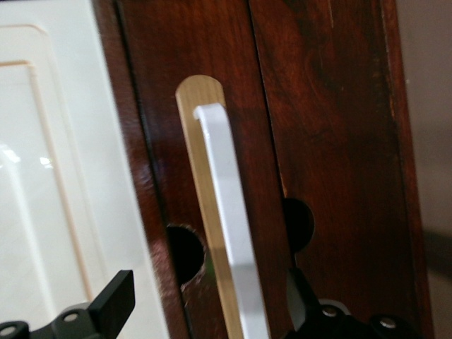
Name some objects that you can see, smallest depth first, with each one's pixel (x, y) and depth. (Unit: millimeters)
white door handle: [217, 136]; 146 mm
white panel door: [70, 220]; 164 mm
dark wooden cabinet: [316, 98]; 182 mm

